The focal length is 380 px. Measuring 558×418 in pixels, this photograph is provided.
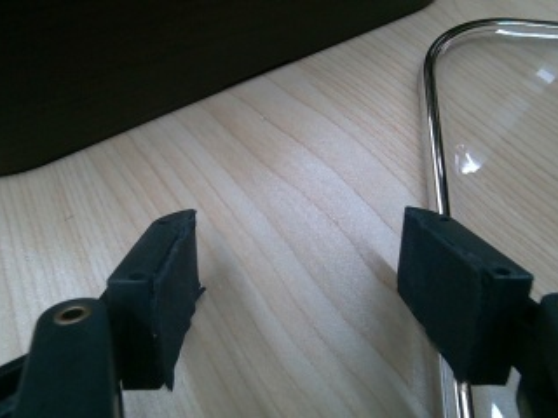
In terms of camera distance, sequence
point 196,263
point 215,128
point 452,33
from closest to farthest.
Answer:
point 196,263
point 215,128
point 452,33

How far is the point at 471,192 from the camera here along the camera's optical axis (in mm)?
123

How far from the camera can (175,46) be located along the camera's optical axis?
0.12m

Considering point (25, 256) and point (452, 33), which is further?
point (452, 33)

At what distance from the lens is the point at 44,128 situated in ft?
0.38

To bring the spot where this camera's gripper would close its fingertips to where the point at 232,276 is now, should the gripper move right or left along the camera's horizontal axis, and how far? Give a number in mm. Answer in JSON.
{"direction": "left", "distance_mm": 18}

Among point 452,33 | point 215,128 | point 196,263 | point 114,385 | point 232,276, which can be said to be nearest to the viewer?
point 114,385

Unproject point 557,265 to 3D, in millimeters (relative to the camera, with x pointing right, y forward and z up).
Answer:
(80, 111, -16)

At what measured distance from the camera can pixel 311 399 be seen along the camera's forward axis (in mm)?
92

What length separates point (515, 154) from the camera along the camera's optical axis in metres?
0.13

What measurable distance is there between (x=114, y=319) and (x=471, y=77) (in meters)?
0.15

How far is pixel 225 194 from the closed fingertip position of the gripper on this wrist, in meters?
0.03

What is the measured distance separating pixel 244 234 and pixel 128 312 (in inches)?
2.23

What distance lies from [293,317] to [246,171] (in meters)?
0.05

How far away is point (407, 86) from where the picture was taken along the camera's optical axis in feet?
0.49

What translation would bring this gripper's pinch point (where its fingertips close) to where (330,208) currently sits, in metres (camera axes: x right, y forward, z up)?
(0.011, 0.007, 0.007)

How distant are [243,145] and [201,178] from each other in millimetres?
19

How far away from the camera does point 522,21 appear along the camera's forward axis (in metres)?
0.17

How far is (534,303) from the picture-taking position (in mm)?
64

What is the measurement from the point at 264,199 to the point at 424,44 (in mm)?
103

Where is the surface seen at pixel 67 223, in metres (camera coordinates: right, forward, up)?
(-0.066, 0.115, -0.005)

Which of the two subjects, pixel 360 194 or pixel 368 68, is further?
pixel 368 68

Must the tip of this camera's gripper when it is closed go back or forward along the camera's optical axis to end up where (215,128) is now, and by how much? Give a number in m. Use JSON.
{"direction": "forward", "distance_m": 0.024}

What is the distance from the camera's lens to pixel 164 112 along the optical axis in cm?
13.8

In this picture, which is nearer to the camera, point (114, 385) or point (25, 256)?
point (114, 385)

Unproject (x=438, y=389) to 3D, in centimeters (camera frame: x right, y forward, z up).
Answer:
(3.9, 9.4, -4.4)

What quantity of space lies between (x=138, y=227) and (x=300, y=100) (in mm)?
75
